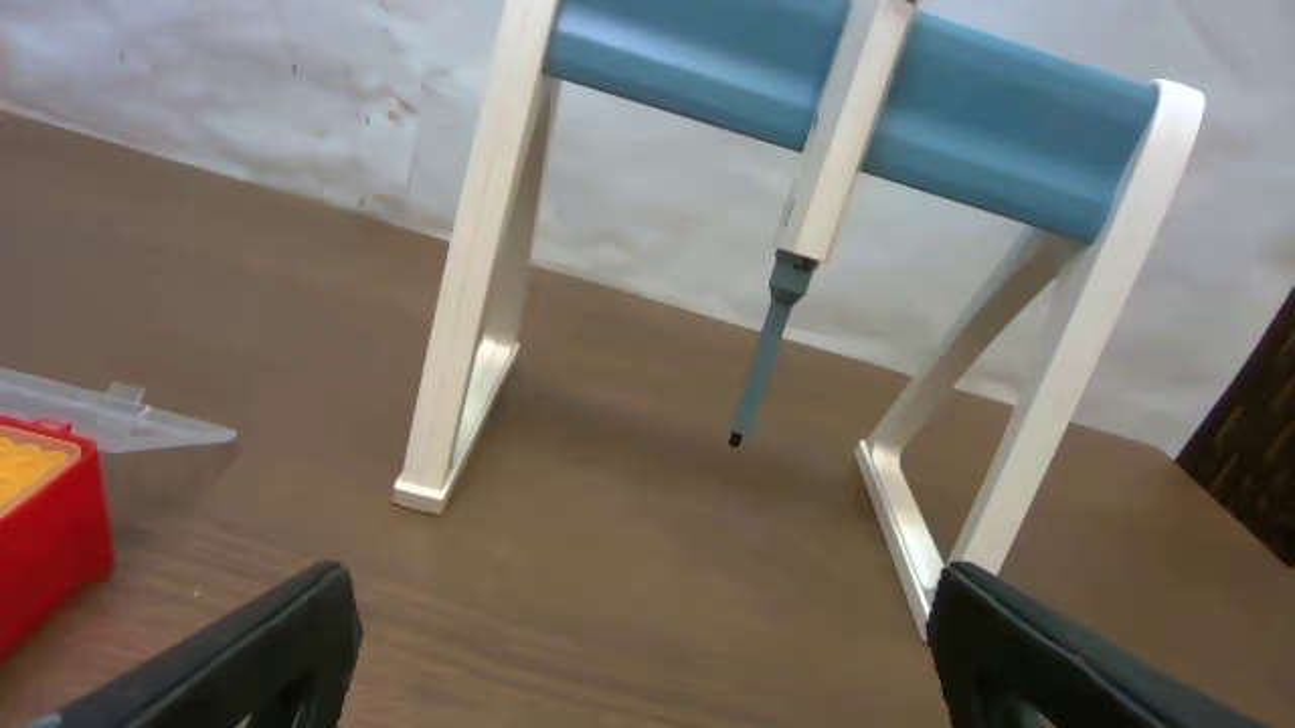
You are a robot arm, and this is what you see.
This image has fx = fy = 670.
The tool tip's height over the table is 7.1 in.
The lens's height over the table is 10.0 in.
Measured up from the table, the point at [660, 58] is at 8.9 in.
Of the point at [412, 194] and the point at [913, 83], the point at [412, 194] is lower.
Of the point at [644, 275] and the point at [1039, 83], the point at [1039, 83] is higher.
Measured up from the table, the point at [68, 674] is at 0.0 in.
